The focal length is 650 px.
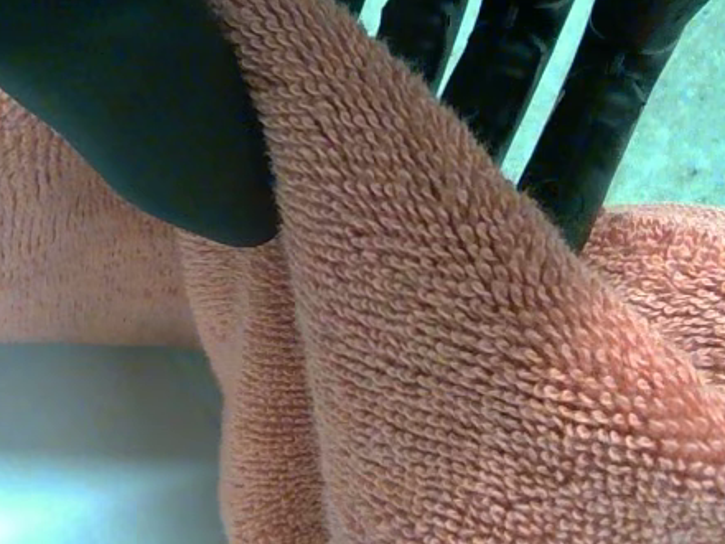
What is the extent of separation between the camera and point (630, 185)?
0.69 metres

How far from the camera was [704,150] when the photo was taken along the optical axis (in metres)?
0.64

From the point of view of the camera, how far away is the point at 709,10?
2.050 ft

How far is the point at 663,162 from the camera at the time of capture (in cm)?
66.4

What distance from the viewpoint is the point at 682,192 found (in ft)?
2.16

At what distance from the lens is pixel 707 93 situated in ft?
2.08
